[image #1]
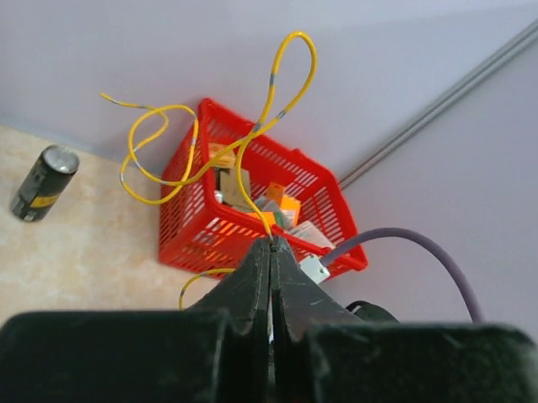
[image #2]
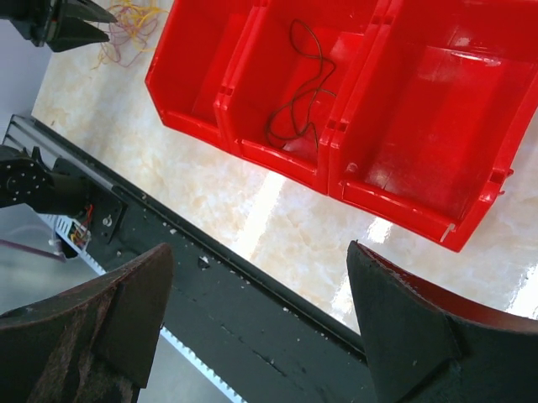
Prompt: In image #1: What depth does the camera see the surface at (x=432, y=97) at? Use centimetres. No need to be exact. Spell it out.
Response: one hundred one centimetres

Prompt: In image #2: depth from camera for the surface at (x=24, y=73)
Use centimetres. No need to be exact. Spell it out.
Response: sixty-five centimetres

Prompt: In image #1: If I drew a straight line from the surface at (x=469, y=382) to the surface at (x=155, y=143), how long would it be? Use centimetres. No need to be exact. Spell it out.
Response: ninety centimetres

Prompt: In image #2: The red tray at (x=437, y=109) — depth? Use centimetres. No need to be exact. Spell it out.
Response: thirty centimetres

